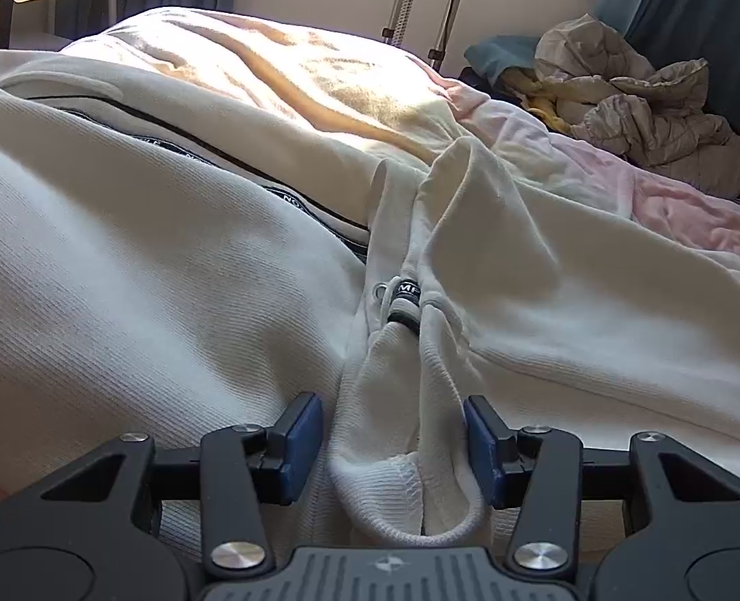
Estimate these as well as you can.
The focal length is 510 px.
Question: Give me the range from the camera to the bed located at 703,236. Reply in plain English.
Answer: It's roughly 46.9 centimeters from the lens.

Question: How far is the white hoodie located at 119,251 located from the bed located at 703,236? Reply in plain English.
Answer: My estimate is 54.5 centimeters.

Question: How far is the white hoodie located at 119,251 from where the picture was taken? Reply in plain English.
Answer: Roughly 14.5 centimeters from the viewpoint.

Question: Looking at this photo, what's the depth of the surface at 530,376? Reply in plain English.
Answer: It's about 17.2 centimeters away.

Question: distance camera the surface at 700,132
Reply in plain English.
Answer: Roughly 107.0 centimeters.

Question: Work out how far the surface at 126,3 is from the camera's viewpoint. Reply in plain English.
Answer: 142.4 centimeters from the camera.

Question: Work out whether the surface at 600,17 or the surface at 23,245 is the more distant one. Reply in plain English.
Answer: I'd go with the surface at 600,17.

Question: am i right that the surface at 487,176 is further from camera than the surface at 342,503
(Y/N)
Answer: Y

